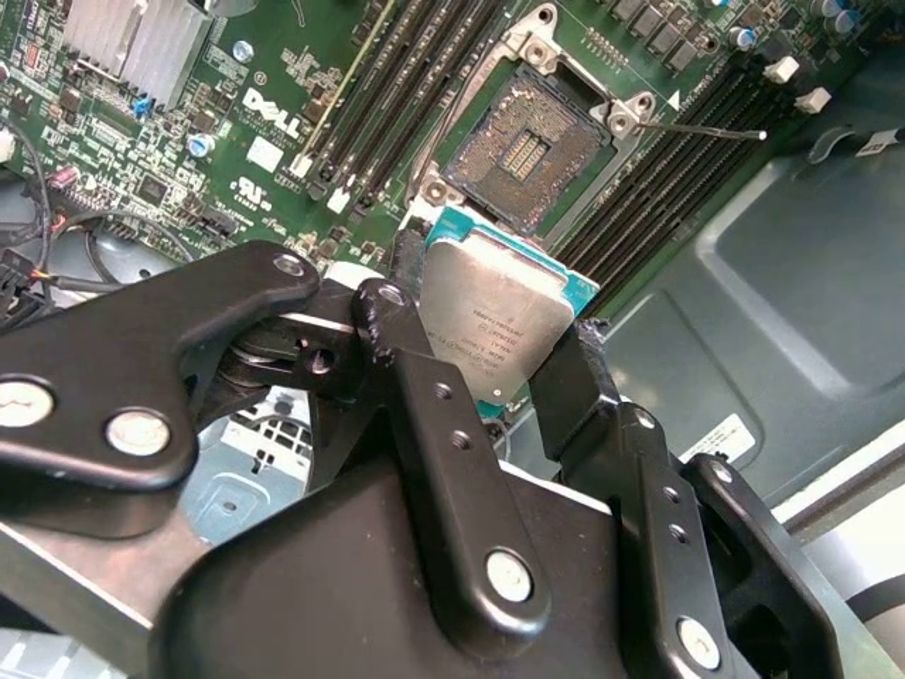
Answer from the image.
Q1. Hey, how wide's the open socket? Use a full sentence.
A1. The real-world width of the open socket is close to 2.4 inches.

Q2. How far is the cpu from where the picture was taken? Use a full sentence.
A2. The cpu has a depth from the camera of 5.8 inches.

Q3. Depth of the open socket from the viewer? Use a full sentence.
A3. From the viewpoint of this photo, the open socket is 9.7 inches away.

